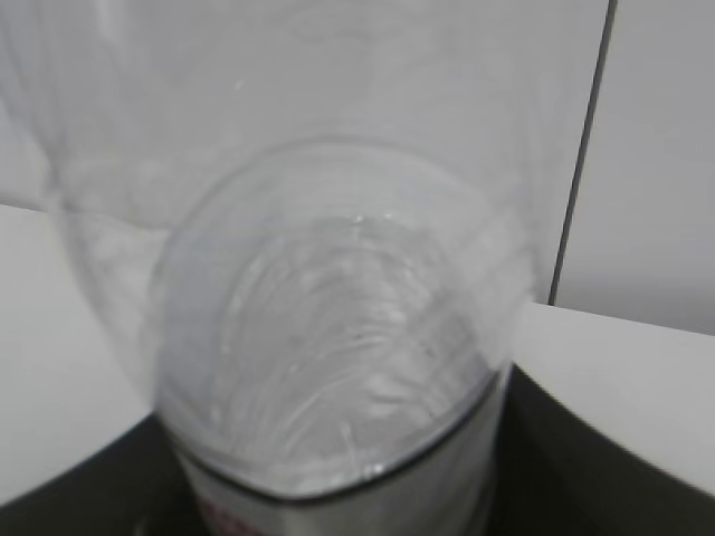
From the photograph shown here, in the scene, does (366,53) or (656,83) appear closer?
(656,83)

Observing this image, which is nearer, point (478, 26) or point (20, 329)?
point (478, 26)

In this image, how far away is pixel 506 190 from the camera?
319 mm

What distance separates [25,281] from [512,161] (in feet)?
1.13

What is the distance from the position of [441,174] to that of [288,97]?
10.4 centimetres

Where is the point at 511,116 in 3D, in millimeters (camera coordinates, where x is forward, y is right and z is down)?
(298, 82, -71)

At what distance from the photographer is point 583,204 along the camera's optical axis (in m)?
0.32

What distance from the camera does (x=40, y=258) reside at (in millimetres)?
418

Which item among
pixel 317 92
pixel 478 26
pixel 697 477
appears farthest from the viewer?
pixel 317 92

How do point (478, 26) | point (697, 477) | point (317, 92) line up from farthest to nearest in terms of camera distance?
1. point (317, 92)
2. point (478, 26)
3. point (697, 477)

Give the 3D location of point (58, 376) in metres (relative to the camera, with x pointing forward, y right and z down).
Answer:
(0.319, -0.174, 0.075)

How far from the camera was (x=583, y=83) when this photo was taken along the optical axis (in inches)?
10.93

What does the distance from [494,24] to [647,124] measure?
93 mm

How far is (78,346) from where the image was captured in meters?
0.34

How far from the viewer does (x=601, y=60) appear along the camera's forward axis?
0.27 meters

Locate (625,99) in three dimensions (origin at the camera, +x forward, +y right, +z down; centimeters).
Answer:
(27.6, 13.3, -7.4)

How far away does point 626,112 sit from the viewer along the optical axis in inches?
11.01

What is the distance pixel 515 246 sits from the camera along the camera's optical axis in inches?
13.03

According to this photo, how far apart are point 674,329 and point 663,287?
0.03 metres

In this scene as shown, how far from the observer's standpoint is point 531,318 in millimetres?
334

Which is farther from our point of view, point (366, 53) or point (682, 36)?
point (366, 53)

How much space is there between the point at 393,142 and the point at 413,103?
25 millimetres

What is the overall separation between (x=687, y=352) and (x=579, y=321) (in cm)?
5.7
